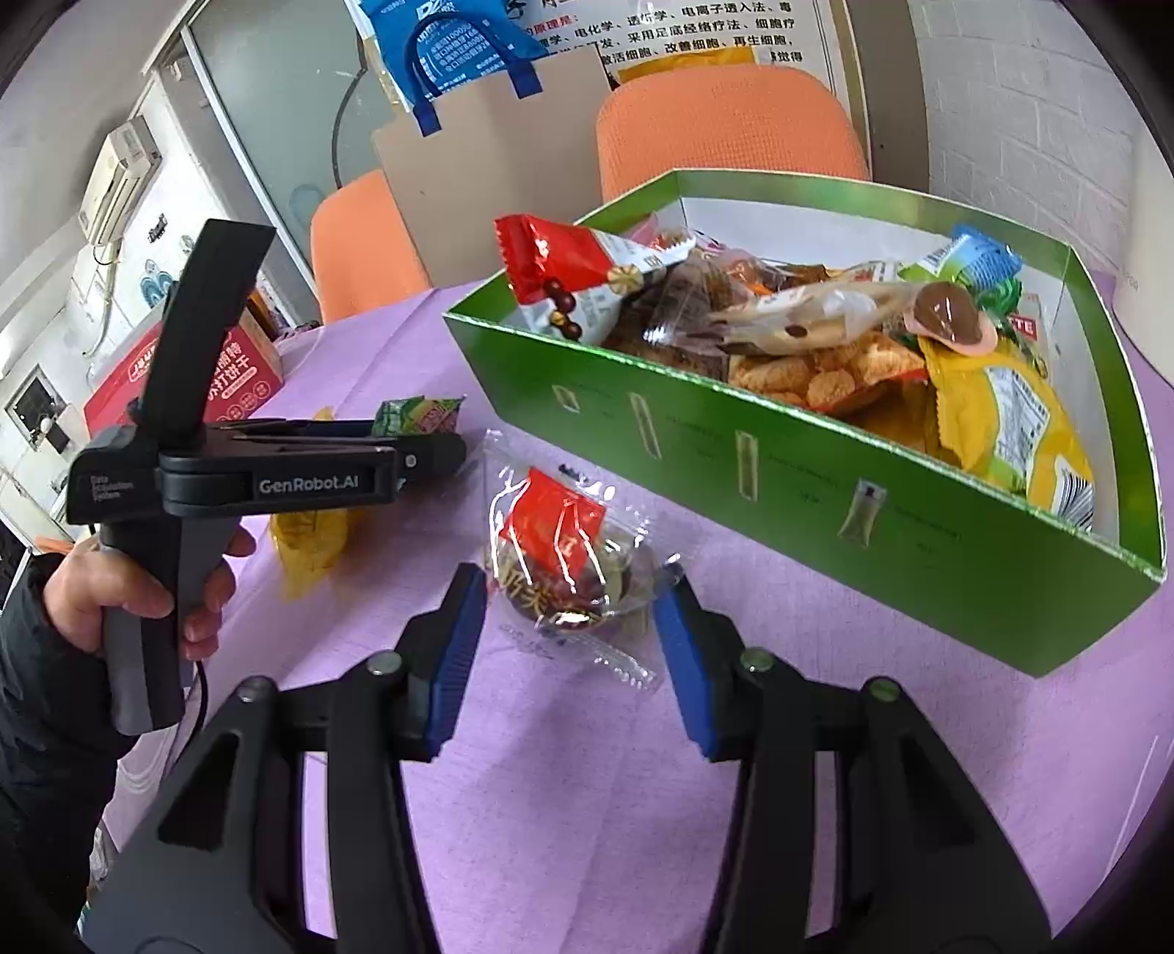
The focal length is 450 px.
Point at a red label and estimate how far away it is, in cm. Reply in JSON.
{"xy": [552, 521], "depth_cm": 11.0}
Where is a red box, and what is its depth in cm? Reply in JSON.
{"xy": [246, 379], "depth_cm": 37.7}
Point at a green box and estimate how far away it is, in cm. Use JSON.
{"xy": [927, 571], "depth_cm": 9.0}
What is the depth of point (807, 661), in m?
0.115
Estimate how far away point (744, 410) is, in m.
0.105
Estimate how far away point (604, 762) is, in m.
0.115
